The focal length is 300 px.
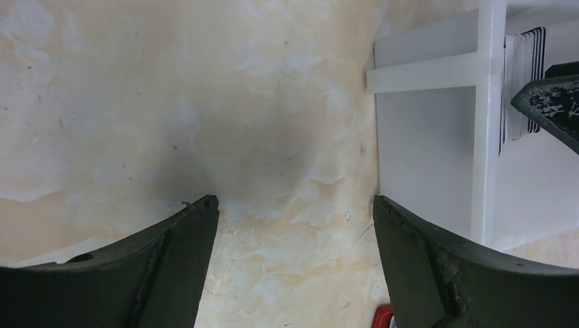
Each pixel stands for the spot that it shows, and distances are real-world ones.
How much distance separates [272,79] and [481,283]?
132 mm

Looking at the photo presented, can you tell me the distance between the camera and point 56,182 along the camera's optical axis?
0.401 feet

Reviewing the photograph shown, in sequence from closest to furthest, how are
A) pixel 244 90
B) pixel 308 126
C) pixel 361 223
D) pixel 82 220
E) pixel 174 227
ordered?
pixel 174 227, pixel 82 220, pixel 244 90, pixel 308 126, pixel 361 223

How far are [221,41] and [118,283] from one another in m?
0.118

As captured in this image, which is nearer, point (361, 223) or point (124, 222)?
point (124, 222)

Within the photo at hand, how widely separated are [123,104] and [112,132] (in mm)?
13

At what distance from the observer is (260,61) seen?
156 mm

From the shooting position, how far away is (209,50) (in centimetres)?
14.3

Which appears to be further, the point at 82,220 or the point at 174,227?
the point at 82,220

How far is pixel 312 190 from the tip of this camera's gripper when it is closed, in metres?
0.036

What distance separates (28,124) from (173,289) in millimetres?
89

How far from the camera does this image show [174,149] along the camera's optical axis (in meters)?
0.142

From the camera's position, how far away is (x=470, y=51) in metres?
0.125

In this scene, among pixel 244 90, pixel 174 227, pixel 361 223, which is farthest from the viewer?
pixel 361 223

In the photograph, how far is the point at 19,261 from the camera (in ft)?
0.395

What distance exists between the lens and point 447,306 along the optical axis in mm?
77

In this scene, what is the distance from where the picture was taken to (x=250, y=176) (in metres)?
0.163

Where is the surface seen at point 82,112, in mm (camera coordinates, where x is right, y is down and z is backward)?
(-89, -22, -123)

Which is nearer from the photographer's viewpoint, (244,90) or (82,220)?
(82,220)

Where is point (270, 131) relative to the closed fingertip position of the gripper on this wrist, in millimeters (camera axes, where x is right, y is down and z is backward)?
(-13, -37, -15)

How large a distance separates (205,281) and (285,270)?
4.8cm

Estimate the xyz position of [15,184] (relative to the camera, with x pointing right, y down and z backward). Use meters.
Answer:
(-0.111, 0.008, -0.116)

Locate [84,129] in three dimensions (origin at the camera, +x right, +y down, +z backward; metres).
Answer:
(-0.089, -0.015, -0.124)

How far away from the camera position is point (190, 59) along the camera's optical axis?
0.459ft

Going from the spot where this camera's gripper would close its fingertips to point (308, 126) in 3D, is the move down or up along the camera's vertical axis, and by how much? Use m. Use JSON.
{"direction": "up", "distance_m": 0.042}

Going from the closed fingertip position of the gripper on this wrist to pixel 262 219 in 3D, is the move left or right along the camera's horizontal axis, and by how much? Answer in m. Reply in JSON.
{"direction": "left", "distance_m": 0.018}

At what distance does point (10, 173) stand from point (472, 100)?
0.641 feet
